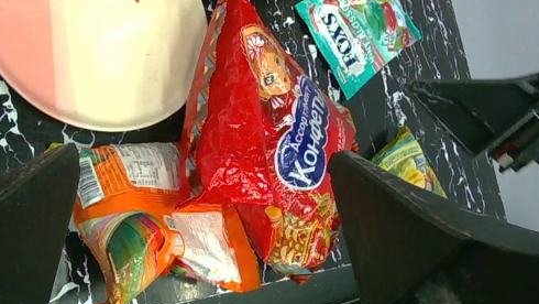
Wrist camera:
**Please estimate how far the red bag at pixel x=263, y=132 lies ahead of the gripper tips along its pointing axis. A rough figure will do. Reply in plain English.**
Approximately 0.12 m.

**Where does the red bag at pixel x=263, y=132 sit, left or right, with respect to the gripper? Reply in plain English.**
Hmm, right.

